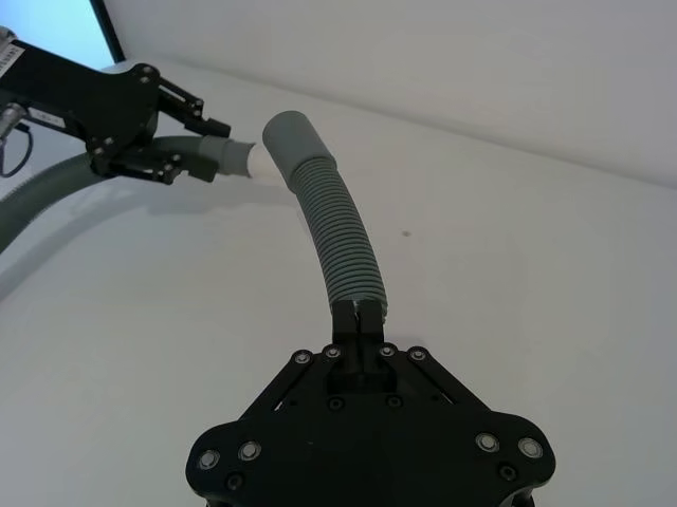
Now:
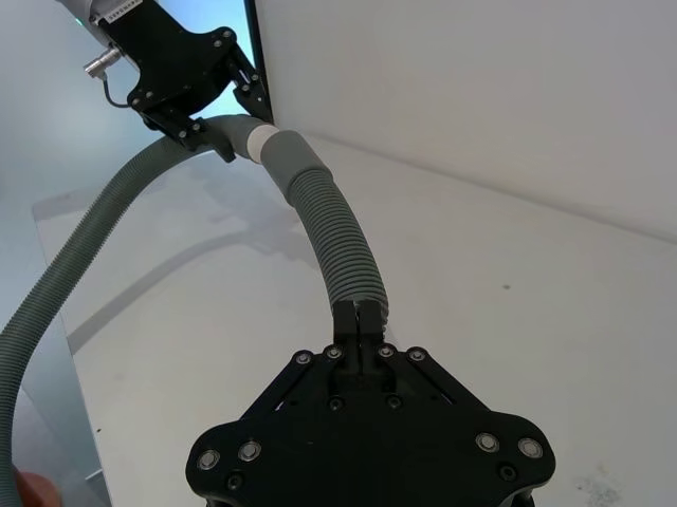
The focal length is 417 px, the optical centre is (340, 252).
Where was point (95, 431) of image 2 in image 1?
out of view
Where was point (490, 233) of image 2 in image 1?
[384, 169]
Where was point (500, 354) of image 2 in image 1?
[405, 320]
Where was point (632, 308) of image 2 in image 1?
[536, 246]
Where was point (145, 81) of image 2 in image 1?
moved
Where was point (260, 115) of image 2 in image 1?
moved
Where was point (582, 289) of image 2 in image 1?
[486, 228]
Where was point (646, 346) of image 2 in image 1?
[554, 289]
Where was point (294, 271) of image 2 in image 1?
[152, 242]
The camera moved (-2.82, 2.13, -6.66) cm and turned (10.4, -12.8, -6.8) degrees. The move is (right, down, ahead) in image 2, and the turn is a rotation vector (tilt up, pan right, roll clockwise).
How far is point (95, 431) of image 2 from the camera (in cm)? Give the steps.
In image 1: out of view, so can't triangulate
Estimated depth ≈ 29.0 cm
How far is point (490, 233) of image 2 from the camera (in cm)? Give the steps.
In image 1: (384, 169)
Lens distortion: small
With the camera's turn undone = (384, 169) rotated by (-10.4, 12.8, 6.8) degrees = (486, 255)
Disparity in y = 255 − 233 = 22 px
Pixels from centre = 255 − 252 = 3 px
Depth = (focal length × move down − pixels from centre × move ahead) / disparity = (417 × 2.13 − 3 × (-6.66)) / 22 = (888.21 − (-19.98)) / 22 = 908.19 / 22 = 41.3 cm
